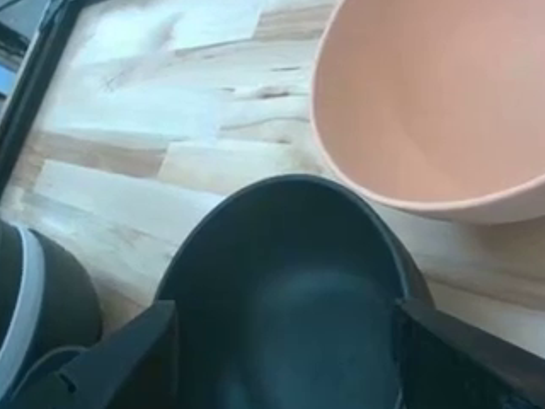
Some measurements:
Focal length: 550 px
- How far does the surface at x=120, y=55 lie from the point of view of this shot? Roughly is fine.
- It's about 62 centimetres away.
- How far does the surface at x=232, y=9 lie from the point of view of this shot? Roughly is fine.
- It's about 49 centimetres away.
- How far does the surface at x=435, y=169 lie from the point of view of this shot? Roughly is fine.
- It's about 27 centimetres away.
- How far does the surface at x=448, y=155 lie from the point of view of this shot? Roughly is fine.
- It's about 27 centimetres away.
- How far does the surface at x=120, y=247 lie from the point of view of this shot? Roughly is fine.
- It's about 47 centimetres away.
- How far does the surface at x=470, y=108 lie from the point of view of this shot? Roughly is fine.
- It's about 28 centimetres away.
